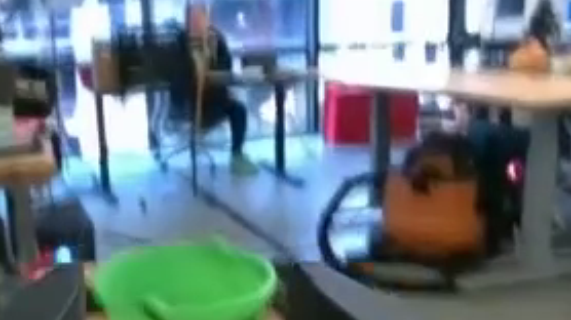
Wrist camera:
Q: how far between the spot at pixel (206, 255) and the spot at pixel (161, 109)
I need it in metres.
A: 4.495 metres
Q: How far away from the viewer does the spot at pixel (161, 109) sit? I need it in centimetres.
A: 506.0 centimetres
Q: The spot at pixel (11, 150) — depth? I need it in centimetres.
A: 186.7 centimetres
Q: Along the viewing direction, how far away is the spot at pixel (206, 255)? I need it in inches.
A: 26.7 inches
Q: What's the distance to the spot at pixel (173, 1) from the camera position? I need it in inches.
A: 193.5 inches
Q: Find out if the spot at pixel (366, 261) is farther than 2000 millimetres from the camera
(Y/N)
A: Y
